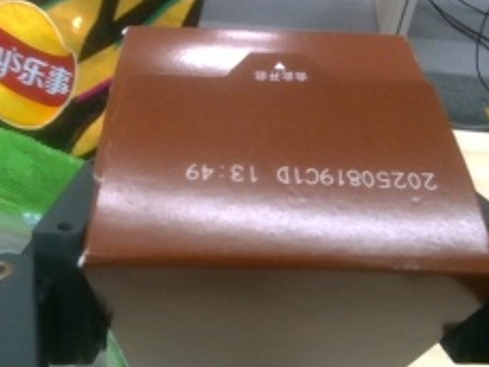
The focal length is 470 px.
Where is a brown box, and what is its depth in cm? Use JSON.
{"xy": [289, 259], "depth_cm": 6.1}
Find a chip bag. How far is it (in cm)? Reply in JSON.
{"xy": [41, 3], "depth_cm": 19.2}
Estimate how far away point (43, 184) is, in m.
0.18
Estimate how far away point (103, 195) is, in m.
0.07
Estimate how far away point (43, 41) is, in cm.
19.4
